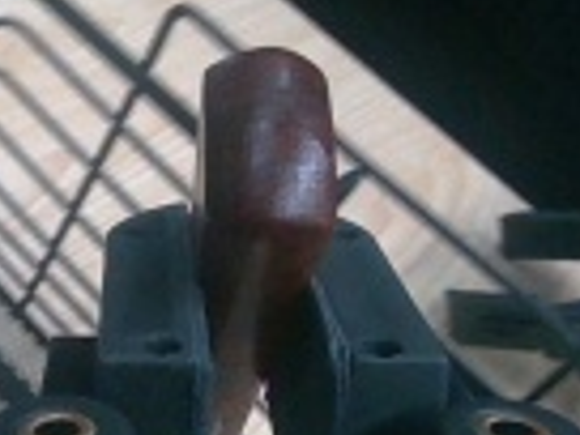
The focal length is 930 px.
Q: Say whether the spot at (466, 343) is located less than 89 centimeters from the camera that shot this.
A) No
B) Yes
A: B
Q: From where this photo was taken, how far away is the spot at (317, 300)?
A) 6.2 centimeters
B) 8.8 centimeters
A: B
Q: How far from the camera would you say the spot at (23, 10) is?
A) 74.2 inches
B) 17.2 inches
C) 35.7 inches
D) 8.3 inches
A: B
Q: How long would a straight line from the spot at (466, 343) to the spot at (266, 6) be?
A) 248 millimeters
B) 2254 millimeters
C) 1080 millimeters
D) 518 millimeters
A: A
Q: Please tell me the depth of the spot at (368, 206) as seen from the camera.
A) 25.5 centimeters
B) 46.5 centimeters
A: B
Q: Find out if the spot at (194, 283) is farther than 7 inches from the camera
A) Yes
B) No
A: B
